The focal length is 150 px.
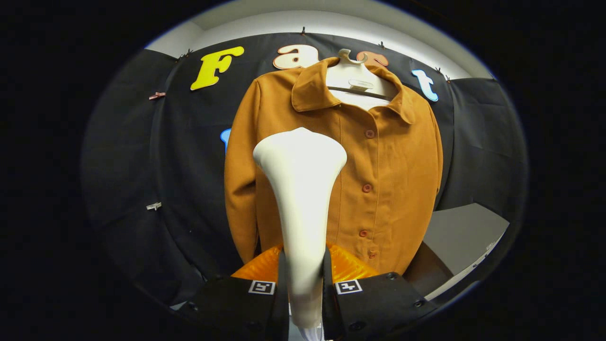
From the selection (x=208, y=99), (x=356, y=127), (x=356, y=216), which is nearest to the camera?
(x=356, y=127)

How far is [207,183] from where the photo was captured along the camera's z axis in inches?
23.29

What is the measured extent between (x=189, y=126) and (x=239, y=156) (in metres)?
0.592

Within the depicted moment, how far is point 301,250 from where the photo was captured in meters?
0.107

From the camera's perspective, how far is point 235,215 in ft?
0.750

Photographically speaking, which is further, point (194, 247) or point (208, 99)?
point (194, 247)

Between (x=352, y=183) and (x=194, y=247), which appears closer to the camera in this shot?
(x=352, y=183)

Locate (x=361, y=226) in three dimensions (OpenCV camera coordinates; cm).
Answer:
(9.9, 10.1, 25.2)

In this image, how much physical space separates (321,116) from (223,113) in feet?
1.778

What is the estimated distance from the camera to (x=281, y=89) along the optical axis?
227mm

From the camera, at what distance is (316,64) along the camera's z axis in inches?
8.16

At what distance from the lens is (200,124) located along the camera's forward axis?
54.4cm

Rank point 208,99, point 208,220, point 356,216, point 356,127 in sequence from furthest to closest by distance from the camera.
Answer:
point 208,220
point 208,99
point 356,216
point 356,127

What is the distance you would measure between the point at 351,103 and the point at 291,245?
24.8cm

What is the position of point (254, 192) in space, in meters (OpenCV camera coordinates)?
(-0.083, 0.029, 0.238)

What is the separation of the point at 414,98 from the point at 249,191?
0.390m

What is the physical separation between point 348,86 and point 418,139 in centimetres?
17.7

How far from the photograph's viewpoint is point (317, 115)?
0.224 m

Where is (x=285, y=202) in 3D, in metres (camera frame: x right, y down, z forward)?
(-0.017, 0.023, 0.119)

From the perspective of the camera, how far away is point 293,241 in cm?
11.0

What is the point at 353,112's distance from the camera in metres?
0.217

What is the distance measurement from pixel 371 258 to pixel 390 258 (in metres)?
0.056

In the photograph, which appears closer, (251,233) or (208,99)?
(251,233)
